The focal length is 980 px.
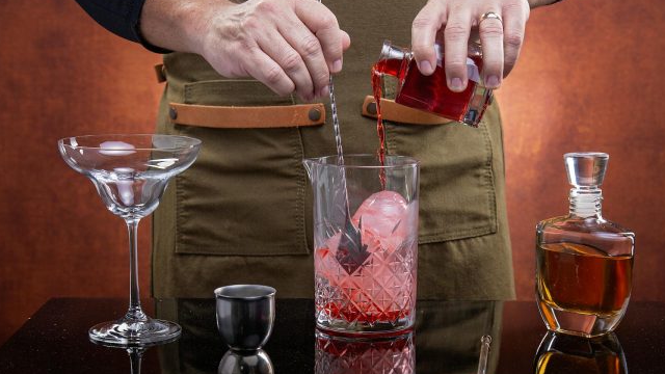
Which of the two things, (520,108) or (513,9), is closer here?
(513,9)

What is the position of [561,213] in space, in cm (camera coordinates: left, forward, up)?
(-71, 302, -8)

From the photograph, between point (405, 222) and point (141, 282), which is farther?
point (141, 282)

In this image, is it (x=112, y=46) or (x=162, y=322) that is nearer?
(x=162, y=322)

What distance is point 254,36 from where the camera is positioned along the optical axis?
117cm

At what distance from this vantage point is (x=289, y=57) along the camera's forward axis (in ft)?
3.77

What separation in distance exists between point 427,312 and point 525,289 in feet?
6.40

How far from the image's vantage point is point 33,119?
2944 millimetres

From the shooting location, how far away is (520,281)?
3.05 m

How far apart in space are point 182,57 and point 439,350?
738 millimetres

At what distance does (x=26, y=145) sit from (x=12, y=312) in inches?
20.4

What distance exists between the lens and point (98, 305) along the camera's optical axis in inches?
48.5

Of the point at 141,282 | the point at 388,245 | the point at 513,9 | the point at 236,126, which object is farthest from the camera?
the point at 141,282

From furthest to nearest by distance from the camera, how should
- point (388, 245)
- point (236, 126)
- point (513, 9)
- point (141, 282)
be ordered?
point (141, 282) → point (236, 126) → point (513, 9) → point (388, 245)

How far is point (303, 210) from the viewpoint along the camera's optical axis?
1.51m

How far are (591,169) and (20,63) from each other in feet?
7.41

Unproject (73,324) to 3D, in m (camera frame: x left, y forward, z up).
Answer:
(0.30, 1.14, -0.16)

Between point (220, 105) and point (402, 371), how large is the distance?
2.26ft

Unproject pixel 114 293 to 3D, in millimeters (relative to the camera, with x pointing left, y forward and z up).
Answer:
(670, 3040, -328)

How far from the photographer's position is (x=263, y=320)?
943mm

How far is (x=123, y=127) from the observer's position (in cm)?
296

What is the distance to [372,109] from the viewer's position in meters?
1.49

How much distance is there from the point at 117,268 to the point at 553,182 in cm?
136
